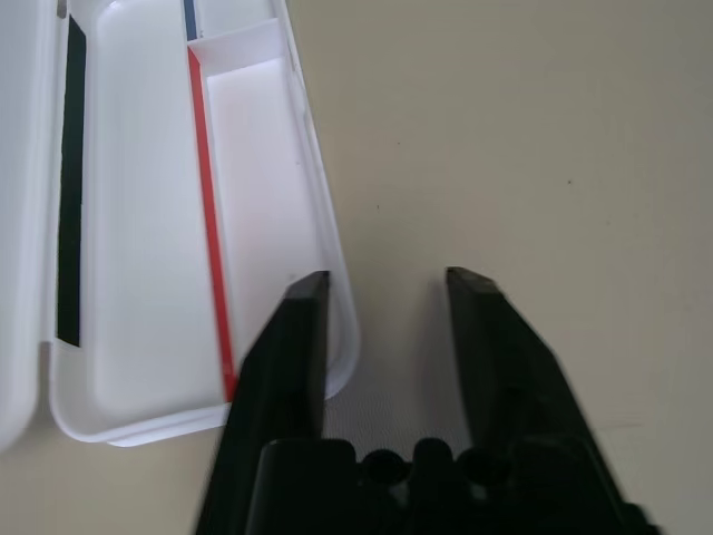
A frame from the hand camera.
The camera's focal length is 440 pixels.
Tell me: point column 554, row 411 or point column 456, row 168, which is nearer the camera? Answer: Point column 554, row 411.
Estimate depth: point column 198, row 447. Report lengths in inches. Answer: 5.4 inches.
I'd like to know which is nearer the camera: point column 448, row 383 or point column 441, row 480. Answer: Point column 441, row 480.
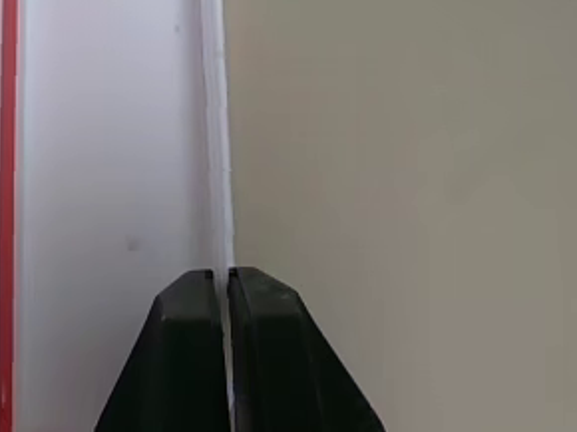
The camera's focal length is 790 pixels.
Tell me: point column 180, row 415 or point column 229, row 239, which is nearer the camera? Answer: Point column 180, row 415.
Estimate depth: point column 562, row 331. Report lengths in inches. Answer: 5.8 inches.
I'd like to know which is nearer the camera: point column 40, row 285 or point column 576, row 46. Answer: Point column 40, row 285.
